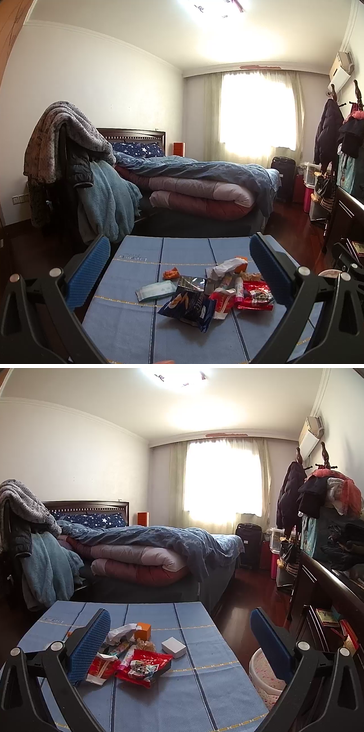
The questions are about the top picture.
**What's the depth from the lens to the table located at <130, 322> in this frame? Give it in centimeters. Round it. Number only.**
25

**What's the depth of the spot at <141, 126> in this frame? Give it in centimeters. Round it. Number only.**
281

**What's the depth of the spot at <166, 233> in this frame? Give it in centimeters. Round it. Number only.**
93

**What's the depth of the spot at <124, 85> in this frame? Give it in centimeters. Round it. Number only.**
232

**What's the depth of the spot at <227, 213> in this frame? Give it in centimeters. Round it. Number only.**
73

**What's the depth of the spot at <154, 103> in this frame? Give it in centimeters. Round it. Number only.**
296

